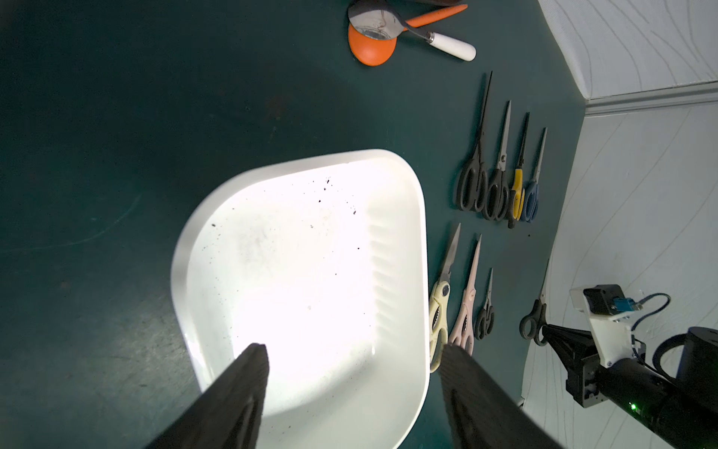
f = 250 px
To line up with the large black scissors seen at (472, 178), the gripper must shift right.
The along-axis distance from the fingertips to the large black scissors seen at (472, 178) works out to 10 inches.
